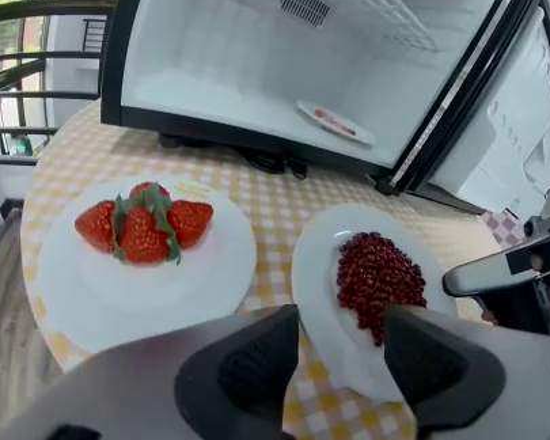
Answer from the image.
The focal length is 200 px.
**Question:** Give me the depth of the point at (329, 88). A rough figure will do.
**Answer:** roughly 0.38 metres

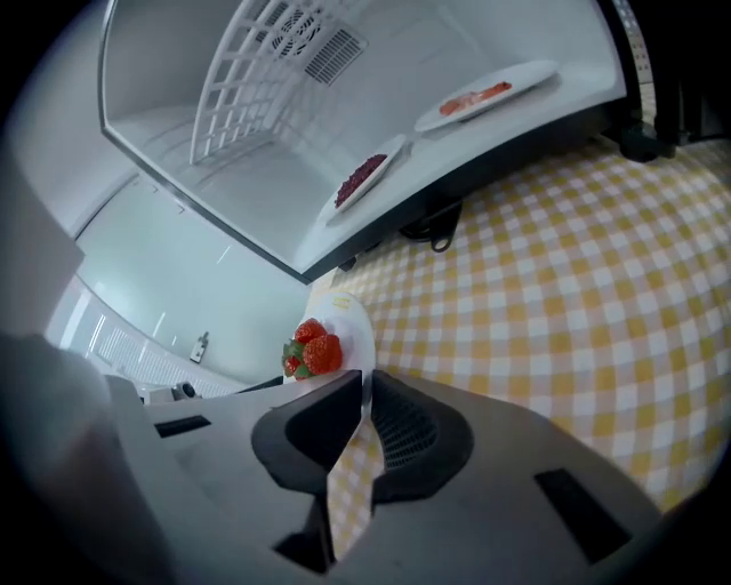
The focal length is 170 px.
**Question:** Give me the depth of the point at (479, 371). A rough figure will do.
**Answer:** roughly 0.08 metres

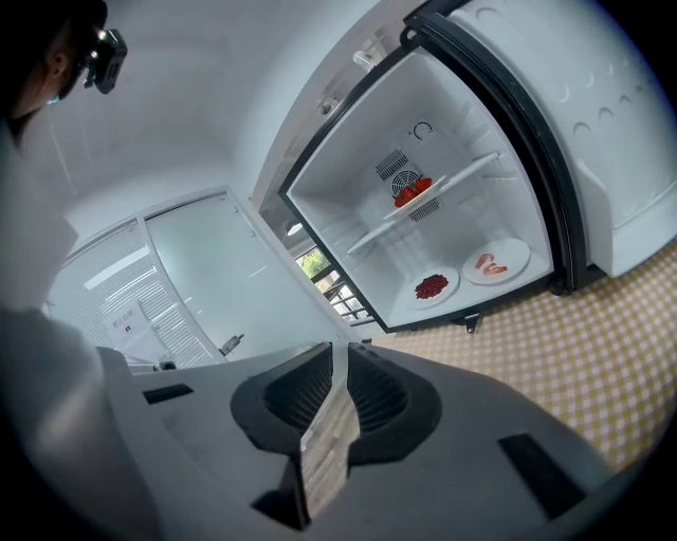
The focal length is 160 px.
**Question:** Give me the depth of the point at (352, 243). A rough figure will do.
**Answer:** roughly 0.42 metres

